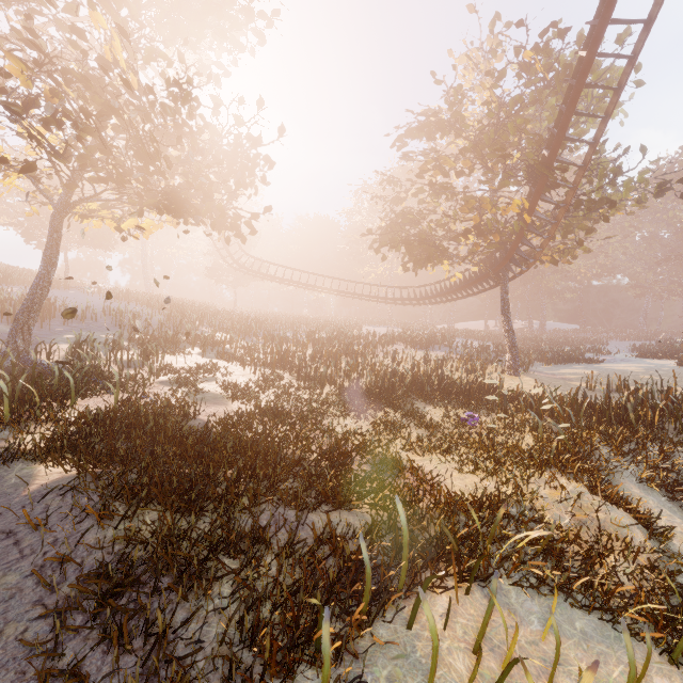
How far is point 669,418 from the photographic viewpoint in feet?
40.8

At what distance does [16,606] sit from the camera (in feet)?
11.2

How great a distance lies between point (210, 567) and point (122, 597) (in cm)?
87

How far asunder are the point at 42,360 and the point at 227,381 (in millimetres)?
6289

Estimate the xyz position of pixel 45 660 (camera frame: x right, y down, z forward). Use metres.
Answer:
(-2.39, 2.57, 2.75)

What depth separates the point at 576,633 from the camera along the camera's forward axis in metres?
4.30

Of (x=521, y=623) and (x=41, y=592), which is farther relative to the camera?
(x=521, y=623)

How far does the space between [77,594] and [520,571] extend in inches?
220

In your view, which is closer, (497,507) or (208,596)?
(208,596)

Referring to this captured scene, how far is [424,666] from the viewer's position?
3.33m

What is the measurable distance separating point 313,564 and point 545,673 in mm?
2748

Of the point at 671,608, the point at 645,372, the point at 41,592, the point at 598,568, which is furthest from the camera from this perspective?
the point at 645,372

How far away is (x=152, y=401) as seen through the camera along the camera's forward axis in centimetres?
959

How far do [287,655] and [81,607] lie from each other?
6.97 feet

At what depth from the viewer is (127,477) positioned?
5.83 m

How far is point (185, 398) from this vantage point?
32.8ft

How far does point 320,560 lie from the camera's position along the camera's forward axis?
4.22 m

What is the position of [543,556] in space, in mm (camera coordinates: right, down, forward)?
(2908, 3092, 4910)

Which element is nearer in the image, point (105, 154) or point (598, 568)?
point (598, 568)

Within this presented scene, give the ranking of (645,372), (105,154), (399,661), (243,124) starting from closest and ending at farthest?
1. (399,661)
2. (105,154)
3. (243,124)
4. (645,372)

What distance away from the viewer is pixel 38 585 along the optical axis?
145 inches

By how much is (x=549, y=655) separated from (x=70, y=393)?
11180 mm

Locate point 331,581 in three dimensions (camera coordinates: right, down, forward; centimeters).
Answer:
(-11, 262, 373)
